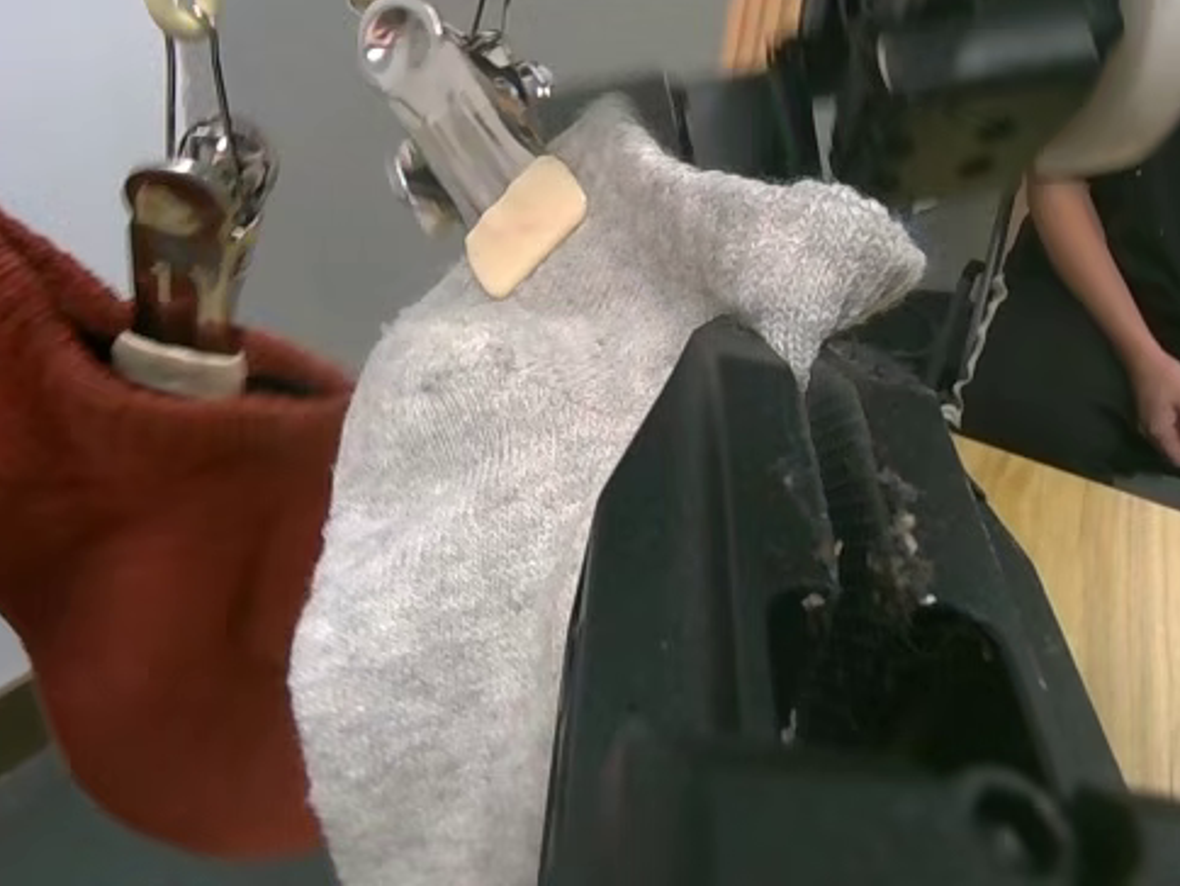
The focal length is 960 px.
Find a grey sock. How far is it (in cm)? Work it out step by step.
Position in the image: (553, 519)
Endpoints: (321, 824), (732, 177)
Apparent size = √((732 - 321)² + (824 - 177)²) = 767 px
Actual size ≈ 7.8 cm
Depth = focal length × actual size / apparent size = 960 × 7.8 / 767 = 9.8 cm
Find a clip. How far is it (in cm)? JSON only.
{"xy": [453, 132], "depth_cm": 14.6}
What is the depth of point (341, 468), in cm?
12.0
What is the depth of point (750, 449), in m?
0.070
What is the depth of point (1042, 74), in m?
0.125
